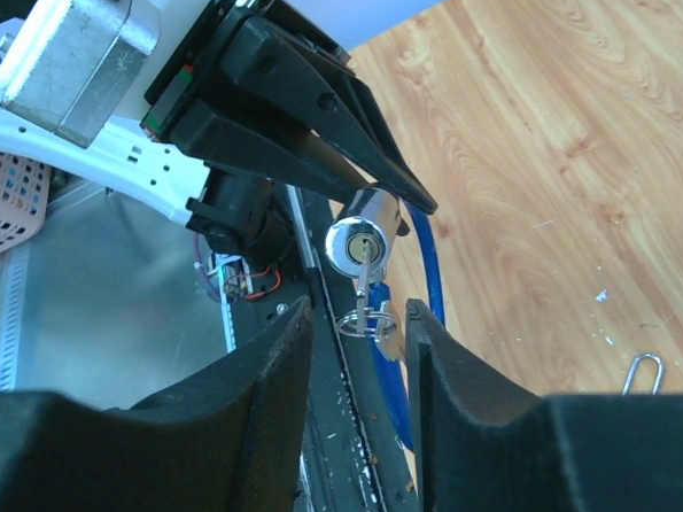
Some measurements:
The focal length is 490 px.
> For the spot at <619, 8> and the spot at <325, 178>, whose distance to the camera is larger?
spot at <619, 8>
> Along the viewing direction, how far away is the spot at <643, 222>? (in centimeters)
45.0
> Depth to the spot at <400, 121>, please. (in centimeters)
62.7
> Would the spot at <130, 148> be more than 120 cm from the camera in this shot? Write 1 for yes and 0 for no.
0
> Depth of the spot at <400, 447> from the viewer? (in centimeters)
48.0
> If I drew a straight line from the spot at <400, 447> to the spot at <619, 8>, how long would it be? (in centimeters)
56.1
